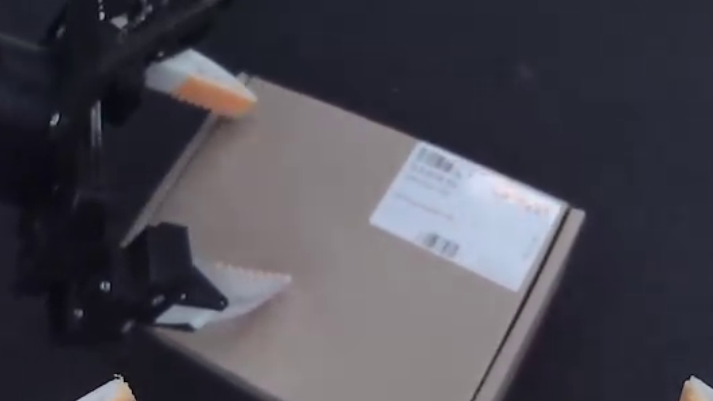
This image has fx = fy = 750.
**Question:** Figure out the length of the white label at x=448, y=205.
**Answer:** Somewhere around 0.071 metres.

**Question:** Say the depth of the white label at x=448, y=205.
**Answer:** Approximately 0.311 metres.

